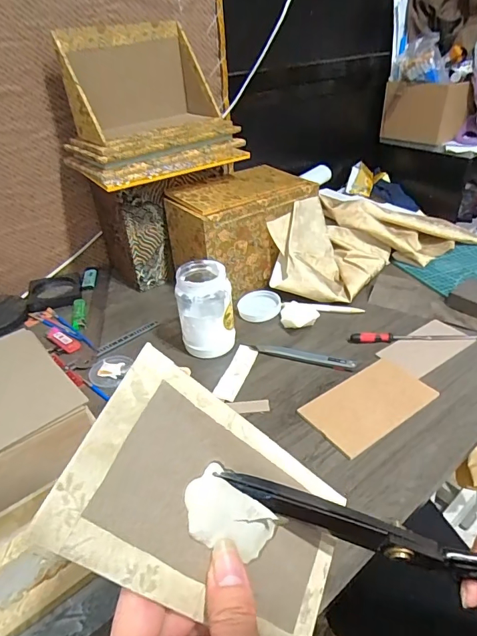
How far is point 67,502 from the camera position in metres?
0.160

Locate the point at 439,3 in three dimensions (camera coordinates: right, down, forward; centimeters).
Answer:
(52.5, -81.8, 110.9)

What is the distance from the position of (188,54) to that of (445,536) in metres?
0.803

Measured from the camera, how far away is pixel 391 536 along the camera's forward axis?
8.74 inches

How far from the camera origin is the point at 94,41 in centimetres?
64.9

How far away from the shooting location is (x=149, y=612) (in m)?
0.166

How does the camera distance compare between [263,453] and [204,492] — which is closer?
[204,492]

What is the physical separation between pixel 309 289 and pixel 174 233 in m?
0.250

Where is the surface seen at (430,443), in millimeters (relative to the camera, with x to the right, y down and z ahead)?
(215, 141, 465)

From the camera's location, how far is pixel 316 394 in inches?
21.58

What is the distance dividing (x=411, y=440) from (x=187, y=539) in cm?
36.1

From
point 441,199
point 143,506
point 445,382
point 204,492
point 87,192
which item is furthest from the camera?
point 441,199

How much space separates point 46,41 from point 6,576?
717 millimetres

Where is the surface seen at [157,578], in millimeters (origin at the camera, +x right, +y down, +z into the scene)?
(-33, 108, 174)

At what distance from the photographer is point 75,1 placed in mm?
661

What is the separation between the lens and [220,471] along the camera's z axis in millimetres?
203

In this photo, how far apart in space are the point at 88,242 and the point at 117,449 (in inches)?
28.57

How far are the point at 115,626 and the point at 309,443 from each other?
0.349 metres

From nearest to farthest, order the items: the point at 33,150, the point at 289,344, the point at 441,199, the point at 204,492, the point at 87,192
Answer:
1. the point at 204,492
2. the point at 289,344
3. the point at 33,150
4. the point at 87,192
5. the point at 441,199

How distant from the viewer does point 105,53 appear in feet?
2.186

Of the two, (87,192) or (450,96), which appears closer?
(87,192)

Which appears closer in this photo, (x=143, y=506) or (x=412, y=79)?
(x=143, y=506)

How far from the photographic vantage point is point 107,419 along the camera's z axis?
177mm
